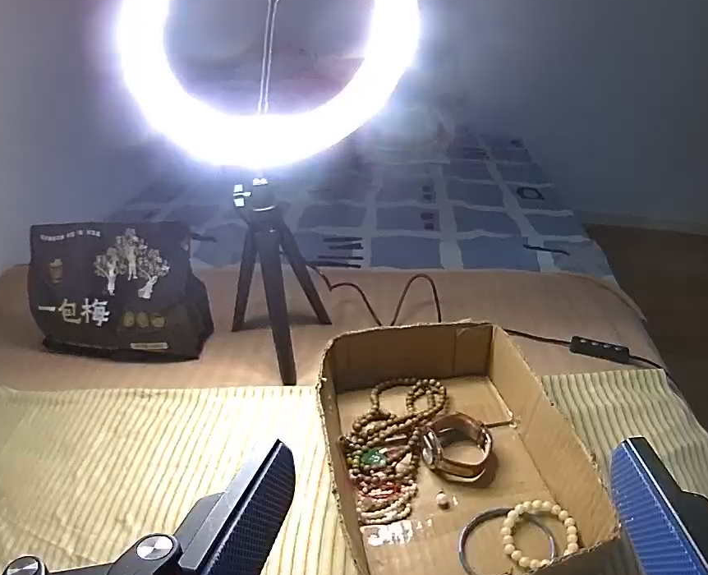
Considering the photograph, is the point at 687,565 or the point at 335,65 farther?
the point at 335,65

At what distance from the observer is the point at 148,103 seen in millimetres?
414

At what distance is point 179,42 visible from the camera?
0.393 metres

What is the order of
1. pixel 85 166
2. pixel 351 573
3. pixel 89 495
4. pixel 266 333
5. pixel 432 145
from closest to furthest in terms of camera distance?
pixel 351 573 < pixel 89 495 < pixel 266 333 < pixel 85 166 < pixel 432 145

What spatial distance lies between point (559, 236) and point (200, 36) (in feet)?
2.276

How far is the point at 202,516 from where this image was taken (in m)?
0.089

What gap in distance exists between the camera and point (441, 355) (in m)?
0.483

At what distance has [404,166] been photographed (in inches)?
48.43

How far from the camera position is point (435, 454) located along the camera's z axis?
37.9 cm

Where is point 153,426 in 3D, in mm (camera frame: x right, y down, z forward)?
(-199, 129, 450)

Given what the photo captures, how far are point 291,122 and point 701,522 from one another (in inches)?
17.26

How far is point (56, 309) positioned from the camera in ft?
1.757

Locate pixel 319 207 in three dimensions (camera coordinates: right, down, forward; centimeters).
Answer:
(-7.1, -15.7, 99.0)

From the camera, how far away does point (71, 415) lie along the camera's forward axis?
0.459 meters

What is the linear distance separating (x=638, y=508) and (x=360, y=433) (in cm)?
34.6

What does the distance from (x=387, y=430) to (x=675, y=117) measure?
1721 millimetres

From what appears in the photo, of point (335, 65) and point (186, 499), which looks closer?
point (186, 499)

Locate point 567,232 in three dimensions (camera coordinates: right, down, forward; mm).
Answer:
(388, -104, 867)

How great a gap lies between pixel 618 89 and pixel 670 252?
0.617 m

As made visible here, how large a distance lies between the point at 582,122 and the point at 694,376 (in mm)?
1009

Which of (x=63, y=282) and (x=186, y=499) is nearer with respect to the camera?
(x=186, y=499)

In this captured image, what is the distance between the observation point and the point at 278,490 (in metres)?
0.109

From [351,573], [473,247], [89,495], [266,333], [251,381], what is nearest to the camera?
[351,573]
